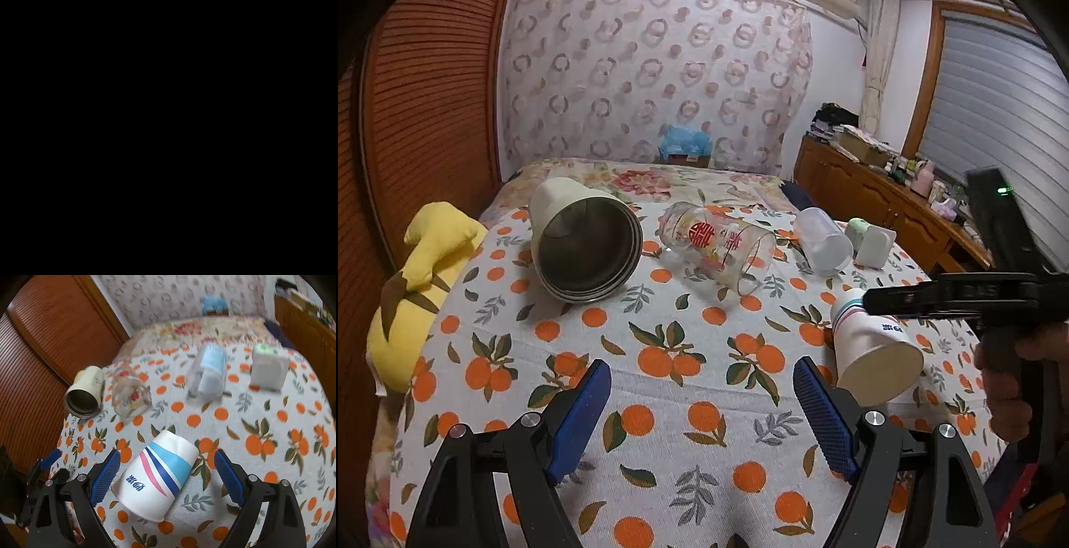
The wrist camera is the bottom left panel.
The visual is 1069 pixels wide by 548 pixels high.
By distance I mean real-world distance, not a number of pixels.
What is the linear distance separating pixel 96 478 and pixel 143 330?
144.9 centimetres

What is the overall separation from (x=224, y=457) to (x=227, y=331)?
1018 mm

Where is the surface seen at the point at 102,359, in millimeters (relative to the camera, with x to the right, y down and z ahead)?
(-567, -504, 951)

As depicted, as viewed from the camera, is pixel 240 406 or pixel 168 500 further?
pixel 240 406

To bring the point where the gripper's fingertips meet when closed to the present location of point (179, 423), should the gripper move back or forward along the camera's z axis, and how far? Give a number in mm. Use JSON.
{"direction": "forward", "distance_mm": 63}

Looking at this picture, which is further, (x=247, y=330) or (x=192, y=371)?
(x=247, y=330)

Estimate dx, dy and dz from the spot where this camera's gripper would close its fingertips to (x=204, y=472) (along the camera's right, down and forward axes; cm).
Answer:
(4.5, 3.2, 1.6)

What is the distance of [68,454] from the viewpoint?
0.253m

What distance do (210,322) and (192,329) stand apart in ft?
0.721

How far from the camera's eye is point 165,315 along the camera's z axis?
5.128 feet

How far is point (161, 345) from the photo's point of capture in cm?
88.3

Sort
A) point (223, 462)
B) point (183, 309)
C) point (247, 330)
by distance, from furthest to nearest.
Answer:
point (183, 309)
point (247, 330)
point (223, 462)

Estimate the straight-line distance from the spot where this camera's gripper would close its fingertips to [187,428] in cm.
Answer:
6.5

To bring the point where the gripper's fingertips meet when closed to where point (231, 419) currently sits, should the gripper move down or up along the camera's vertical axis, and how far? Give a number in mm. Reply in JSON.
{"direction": "up", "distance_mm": 33}

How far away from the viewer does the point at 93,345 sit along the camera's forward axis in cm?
83.4

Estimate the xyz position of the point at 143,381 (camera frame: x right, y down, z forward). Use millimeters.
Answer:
(-51, -77, 274)

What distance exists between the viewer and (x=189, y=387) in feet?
0.704

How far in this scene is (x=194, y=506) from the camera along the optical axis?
127mm

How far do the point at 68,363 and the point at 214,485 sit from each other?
102.4cm

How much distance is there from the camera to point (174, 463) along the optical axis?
0.115 meters

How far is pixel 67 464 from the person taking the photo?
0.237m

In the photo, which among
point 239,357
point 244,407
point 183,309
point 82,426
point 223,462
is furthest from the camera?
point 183,309

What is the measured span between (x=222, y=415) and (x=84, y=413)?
0.309 m

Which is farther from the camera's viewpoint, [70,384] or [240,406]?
[70,384]

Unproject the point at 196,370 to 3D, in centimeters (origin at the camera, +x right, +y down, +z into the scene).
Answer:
(3.9, -6.1, 16.0)

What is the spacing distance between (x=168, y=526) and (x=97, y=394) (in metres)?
0.280

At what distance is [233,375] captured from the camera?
7.92 inches
